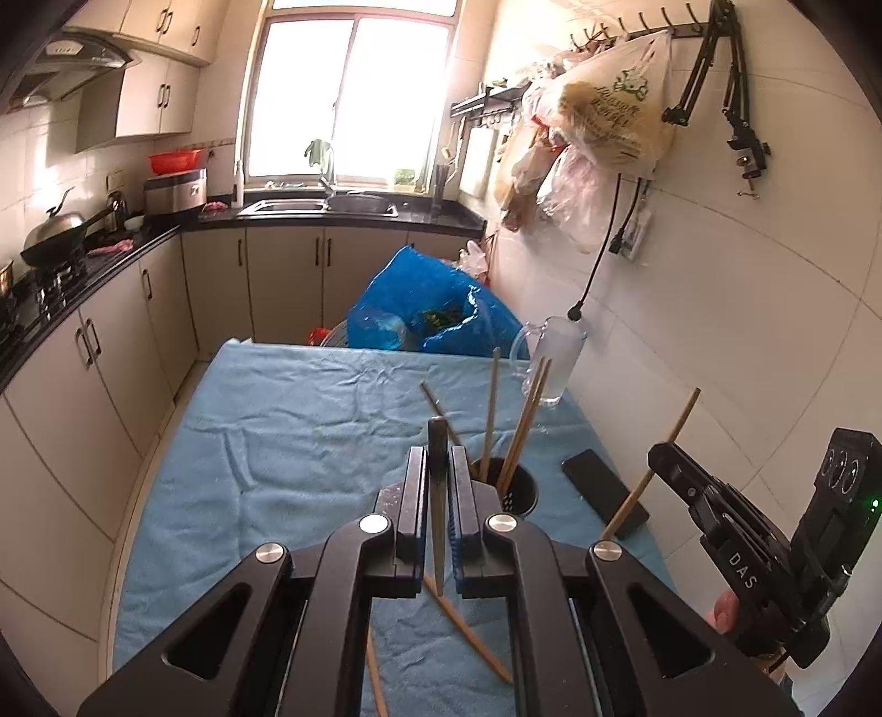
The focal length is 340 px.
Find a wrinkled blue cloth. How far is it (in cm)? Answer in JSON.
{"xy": [289, 439], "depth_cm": 44.4}
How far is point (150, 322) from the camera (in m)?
1.008
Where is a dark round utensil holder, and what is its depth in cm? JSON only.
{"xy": [522, 496], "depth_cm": 34.8}
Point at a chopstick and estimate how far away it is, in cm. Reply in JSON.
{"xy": [632, 499], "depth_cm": 18.1}
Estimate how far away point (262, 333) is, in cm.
155.4
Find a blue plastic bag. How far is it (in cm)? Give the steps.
Location: (414, 282)
Opposite edges: (362, 296), (505, 305)
Size in pixels = sqrt((505 - 362)^2 + (305 - 296)^2) = 143 px
Actual size: about 37.7 cm
Depth = focal length * actual size / size in pixels = 340 * 37.7 / 143 = 89.6 cm
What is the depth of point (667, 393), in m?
0.526
